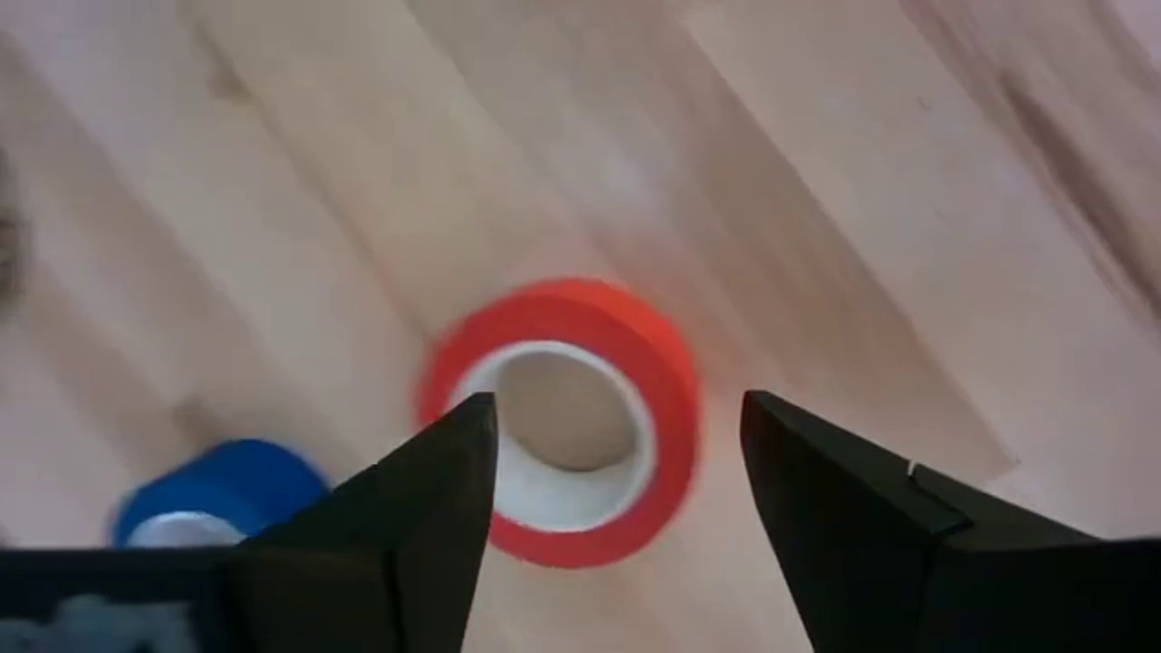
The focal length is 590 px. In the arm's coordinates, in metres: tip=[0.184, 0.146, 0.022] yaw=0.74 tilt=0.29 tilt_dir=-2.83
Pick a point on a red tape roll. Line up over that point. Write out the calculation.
Red tape roll: at (675, 409)
Going straight down, the gripper lands at: (656, 385)
Error right in the image ≈ 0.004 m
Error up in the image ≈ -0.006 m
Image right, in the arm's axes = (cos(yaw), sin(yaw)) = (cos(0.74), sin(0.74)) = (0.738, 0.674)
Image up, in the arm's axes = (-sin(yaw), cos(yaw)) = (-0.674, 0.738)
Move = error right × image right + error up × image up = 0.004 × (0.738, 0.674) + (-0.006) × (-0.674, 0.738) = (0.007, -0.002) m
Goal = tip + move = (0.184, 0.146) + (0.007, -0.002) = (0.191, 0.144) m
Length of the move = √(0.007² + (-0.002)²) = 0.007 m
Lined up already (within 0.02 m)? 0.007 < 0.02, so yes
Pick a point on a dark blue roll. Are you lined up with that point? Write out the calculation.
Dark blue roll: at (214, 497)
Going straight down, the gripper lands at: (656, 385)
Error right in the image ≈ -0.116 m
Error up in the image ≈ -0.039 m
Image right, in the arm's axes = (cos(yaw), sin(yaw)) = (cos(0.74), sin(0.74)) = (0.738, 0.674)
Image up, in the arm's axes = (-sin(yaw), cos(yaw)) = (-0.674, 0.738)
Move = error right × image right + error up × image up = -0.116 × (0.738, 0.674) + (-0.039) × (-0.674, 0.738) = (-0.059, -0.107) m
Goal = tip + move = (0.184, 0.146) + (-0.059, -0.107) = (0.125, 0.039) m
Length of the move = √((-0.059)² + (-0.107)²) = 0.122 m
Lined up (within 0.02 m)? 0.122 ≥ 0.02, so no
